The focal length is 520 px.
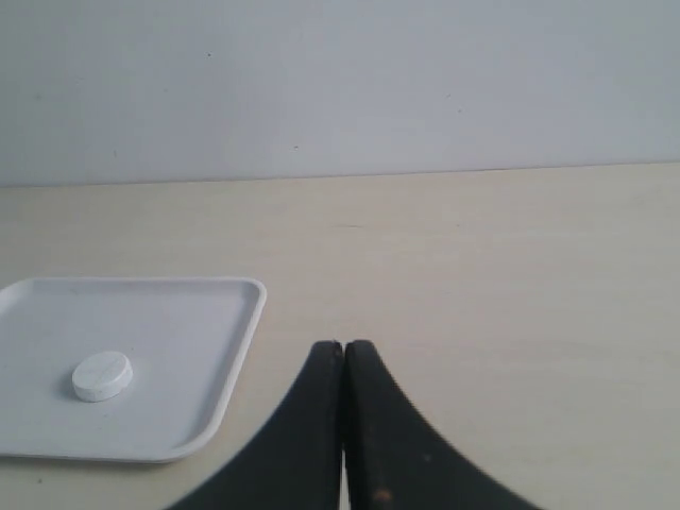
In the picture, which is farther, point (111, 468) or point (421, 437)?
point (111, 468)

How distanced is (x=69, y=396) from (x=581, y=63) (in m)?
0.612

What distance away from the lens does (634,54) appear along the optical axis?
0.600 meters

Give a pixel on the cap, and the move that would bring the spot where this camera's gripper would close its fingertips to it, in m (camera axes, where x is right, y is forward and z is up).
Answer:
[102,374], offset (-0.170, 0.257, -0.067)

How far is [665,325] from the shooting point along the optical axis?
1.332ft

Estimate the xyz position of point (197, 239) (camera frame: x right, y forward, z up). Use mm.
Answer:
(-155, 574, -6)

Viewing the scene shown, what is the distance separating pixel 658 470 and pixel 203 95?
0.591 m

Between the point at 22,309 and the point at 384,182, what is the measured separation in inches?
16.38

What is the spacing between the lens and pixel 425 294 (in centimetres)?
45.8

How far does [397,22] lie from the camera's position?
60.1cm

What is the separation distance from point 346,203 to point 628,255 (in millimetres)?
298

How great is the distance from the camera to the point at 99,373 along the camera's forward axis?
0.378 metres

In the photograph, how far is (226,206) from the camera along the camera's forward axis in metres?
0.641

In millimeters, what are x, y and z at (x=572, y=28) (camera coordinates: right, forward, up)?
(261, 591, 230)

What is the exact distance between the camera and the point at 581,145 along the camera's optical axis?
66.0 centimetres

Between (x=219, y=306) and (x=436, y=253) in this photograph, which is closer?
(x=219, y=306)

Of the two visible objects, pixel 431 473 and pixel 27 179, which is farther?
pixel 27 179

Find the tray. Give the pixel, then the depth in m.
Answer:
(228,352), 0.406 m

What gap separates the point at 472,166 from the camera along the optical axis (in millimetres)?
685
